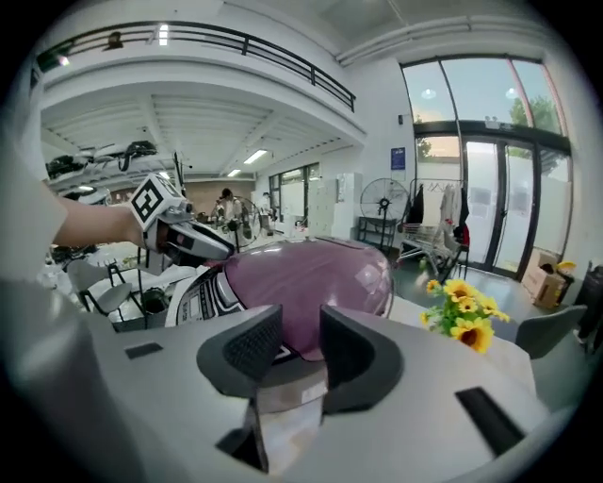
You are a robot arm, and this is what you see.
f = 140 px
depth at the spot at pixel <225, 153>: 362.9 centimeters
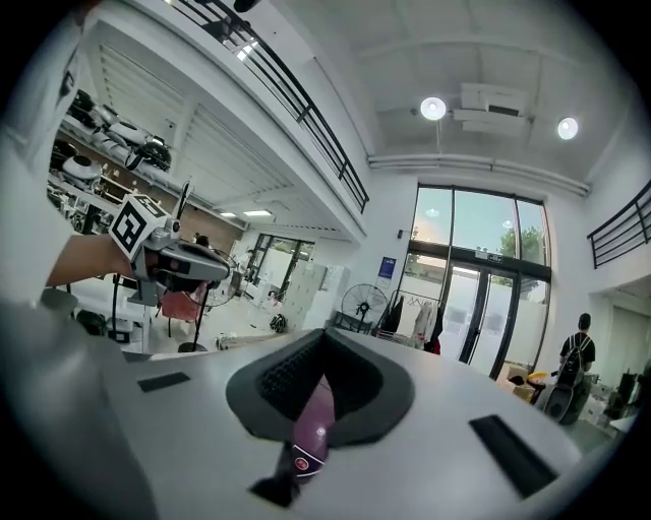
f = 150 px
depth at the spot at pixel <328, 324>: 308.8 centimeters
